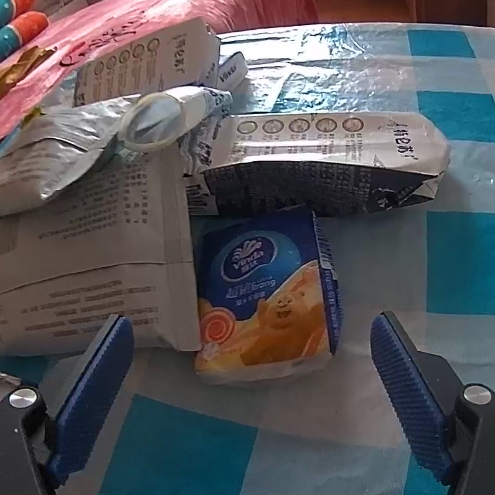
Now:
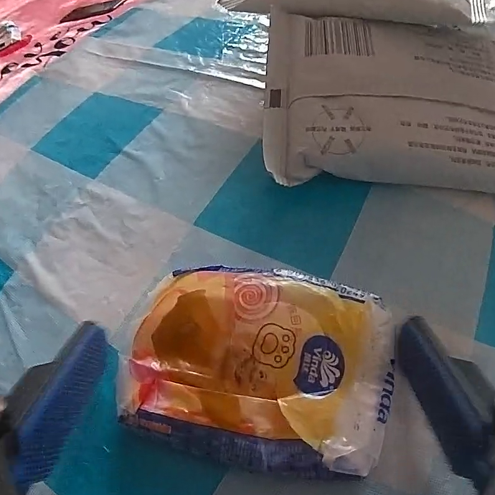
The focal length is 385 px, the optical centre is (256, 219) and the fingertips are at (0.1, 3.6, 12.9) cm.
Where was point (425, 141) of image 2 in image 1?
[37, 323]
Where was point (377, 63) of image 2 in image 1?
[14, 257]
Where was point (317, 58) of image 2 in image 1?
out of view
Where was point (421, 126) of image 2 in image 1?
[33, 309]
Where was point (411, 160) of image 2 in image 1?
[34, 340]
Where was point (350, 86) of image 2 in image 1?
[0, 285]
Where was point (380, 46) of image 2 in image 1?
[21, 236]
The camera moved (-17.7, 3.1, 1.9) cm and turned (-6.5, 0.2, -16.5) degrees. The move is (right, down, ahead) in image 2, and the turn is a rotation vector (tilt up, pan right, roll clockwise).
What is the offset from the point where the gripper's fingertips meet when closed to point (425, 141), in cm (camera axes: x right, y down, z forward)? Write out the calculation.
Same point in image 1: (37, 323)
Lens distortion: too large to triangulate
Depth by eye ~ 13.9 cm
Right of the camera ~ 6.7 cm
Down from the camera ~ -3.1 cm
Offset = (right, down, depth) - fingertips = (6.7, -3.1, 13.9) - (0.1, 3.6, 12.9) = (6.6, -6.7, 1.0) cm
Would closing now pinch that exact spot? no
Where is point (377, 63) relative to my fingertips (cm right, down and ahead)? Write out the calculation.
Same point in image 1: (14, 257)
Lens distortion: too large to triangulate
Depth by eye ~ 15.1 cm
Right of the camera ~ 5.2 cm
Down from the camera ~ -6.8 cm
Offset = (right, down, depth) - fingertips = (5.2, -6.8, 15.1) - (0.1, 3.6, 12.9) = (5.1, -10.4, 2.2) cm
Would closing now pinch that exact spot? no
